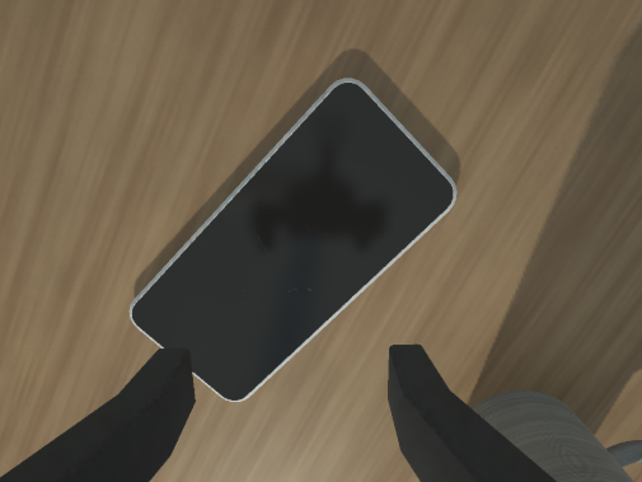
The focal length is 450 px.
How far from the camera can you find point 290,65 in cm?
20.4

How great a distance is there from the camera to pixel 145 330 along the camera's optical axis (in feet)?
0.740

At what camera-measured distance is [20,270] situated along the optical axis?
0.749ft

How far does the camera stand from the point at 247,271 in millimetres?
217

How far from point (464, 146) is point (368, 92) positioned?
51mm

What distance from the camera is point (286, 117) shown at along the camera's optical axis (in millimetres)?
209

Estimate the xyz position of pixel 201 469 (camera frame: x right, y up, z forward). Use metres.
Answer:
(-0.069, -0.131, 0.254)

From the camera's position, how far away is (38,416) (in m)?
0.248

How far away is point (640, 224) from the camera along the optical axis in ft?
0.711

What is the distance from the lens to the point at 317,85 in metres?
0.206

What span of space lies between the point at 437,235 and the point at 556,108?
2.97 inches

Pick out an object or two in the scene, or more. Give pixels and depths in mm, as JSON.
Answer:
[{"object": "phone", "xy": [295, 242], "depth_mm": 214}, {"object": "mug", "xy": [601, 475], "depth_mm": 177}]

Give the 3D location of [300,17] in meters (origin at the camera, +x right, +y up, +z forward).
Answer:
(-0.009, 0.095, 0.200)
